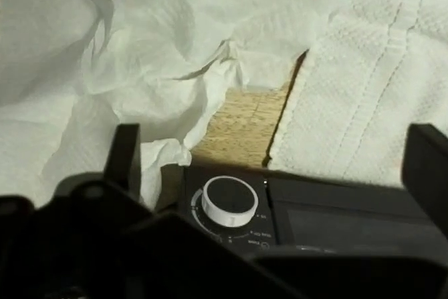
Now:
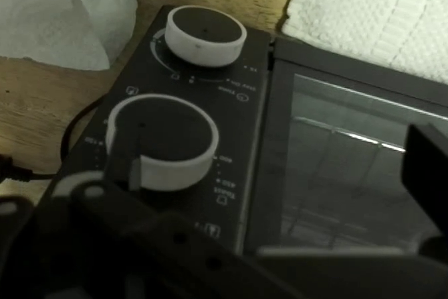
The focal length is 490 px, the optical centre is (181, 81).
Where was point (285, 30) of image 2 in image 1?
[270, 167]
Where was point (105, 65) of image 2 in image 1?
hidden
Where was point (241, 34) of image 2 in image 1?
[254, 200]
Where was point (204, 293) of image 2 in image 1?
on the gripper
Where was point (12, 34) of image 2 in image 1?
hidden
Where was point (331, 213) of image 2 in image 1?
hidden
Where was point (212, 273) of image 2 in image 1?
on the gripper
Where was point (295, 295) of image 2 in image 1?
on the gripper
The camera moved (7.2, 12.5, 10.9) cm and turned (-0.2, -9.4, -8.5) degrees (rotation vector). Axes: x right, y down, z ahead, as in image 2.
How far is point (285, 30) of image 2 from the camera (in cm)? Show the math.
In image 1: (270, 167)
Lens distortion: small
With the camera's turn undone = (270, 167) rotated by (0.2, 9.4, 8.5) degrees = (342, 188)
Shift in y = 188 - 30 = 158 px
Pixels from centre = 188 - 81 = 107 px
Depth = (focal length * move down - pixels from centre * move ahead) / shift = (490 * 12.5 - 107 * 10.9) / 158 = (6125 - 1166.3) / 158 = 4958.7 / 158 = 31.4 cm
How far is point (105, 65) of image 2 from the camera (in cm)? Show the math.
In image 1: hidden, so can't triangulate
Depth by eye ≈ 31.3 cm
